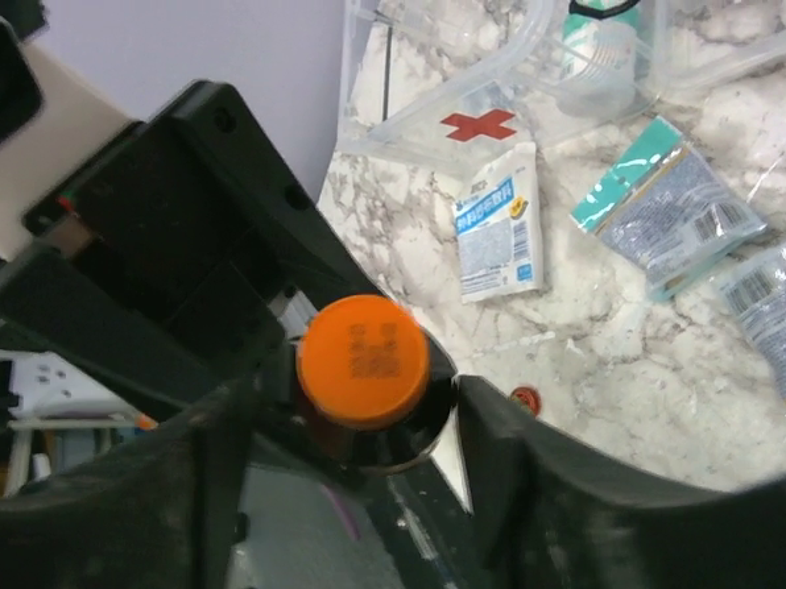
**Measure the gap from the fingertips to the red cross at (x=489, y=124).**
27.9 cm

